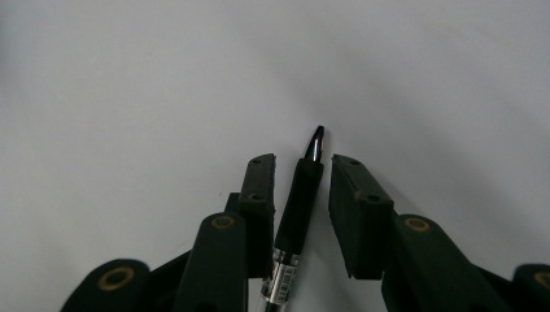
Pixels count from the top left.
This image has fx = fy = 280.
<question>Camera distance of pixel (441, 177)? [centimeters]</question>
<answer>Around 11.9 centimeters.</answer>
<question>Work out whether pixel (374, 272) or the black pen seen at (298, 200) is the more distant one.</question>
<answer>The black pen seen at (298, 200), it's more distant.</answer>
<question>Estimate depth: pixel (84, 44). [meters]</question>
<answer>Looks like 0.155 meters.</answer>
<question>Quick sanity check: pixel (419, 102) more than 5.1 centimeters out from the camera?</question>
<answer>yep</answer>
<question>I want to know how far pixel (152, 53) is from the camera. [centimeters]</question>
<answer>Approximately 14.8 centimeters.</answer>
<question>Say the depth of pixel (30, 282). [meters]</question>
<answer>0.135 meters, roughly.</answer>
